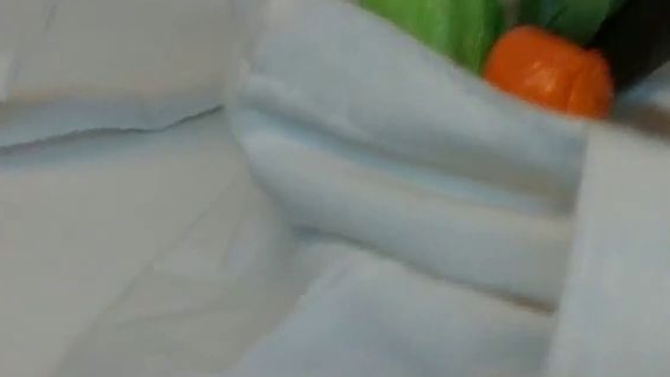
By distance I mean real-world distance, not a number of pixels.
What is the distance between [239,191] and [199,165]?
0.120ft

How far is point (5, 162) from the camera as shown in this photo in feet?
1.29

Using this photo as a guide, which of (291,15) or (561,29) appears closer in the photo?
(291,15)

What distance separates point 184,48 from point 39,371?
199mm

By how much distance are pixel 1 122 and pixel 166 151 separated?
0.191ft

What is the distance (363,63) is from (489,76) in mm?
71

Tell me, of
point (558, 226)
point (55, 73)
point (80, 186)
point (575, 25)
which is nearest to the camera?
point (558, 226)

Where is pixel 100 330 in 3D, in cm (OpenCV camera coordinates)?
(-6.8, 4.2, 31.6)

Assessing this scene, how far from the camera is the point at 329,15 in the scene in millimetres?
239

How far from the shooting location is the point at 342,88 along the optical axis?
24.0 cm

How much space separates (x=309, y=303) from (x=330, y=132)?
4.0cm

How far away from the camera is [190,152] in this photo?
15.98 inches

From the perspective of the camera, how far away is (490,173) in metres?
0.23

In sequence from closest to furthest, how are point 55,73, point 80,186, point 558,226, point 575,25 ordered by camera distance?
point 558,226, point 575,25, point 80,186, point 55,73

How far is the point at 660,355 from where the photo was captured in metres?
0.20

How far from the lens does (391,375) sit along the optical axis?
23.7 centimetres

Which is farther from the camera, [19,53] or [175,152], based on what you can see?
[19,53]

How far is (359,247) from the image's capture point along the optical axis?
0.24 m

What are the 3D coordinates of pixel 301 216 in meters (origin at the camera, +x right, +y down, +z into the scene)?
(-0.008, 0.007, 0.253)

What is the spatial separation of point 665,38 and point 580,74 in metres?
0.04

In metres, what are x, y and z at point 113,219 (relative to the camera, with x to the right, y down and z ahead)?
(-0.076, 0.011, 0.372)

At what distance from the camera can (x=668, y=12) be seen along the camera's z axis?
30.6 cm
